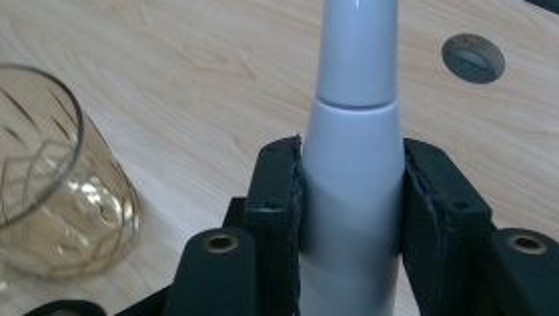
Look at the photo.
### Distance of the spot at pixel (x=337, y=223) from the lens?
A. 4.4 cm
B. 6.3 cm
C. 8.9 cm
C

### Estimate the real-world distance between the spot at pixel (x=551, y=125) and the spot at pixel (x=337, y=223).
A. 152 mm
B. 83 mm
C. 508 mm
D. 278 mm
D

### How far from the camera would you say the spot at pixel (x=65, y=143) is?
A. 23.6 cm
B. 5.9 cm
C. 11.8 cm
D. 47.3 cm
A

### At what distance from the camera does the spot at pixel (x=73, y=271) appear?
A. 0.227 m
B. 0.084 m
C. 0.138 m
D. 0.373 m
A

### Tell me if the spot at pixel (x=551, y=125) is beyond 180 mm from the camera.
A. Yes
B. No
A

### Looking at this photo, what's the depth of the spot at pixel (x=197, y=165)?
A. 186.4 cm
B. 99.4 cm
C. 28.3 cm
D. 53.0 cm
C

